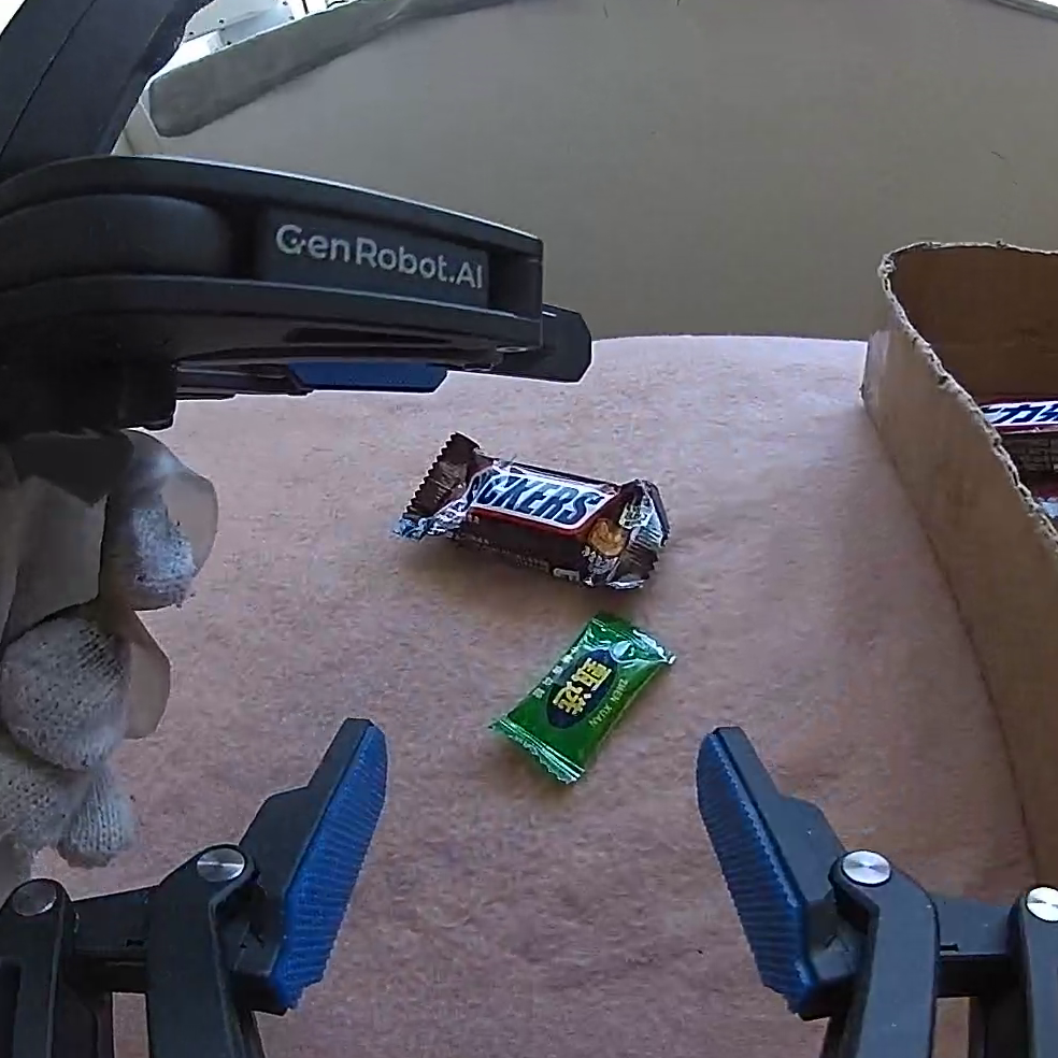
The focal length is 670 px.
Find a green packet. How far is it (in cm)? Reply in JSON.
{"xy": [563, 721], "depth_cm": 15.7}
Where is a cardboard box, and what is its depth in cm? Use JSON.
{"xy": [982, 323], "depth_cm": 18.8}
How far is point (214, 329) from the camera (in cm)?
6.7
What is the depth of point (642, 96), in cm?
47.7
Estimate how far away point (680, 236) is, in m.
0.580
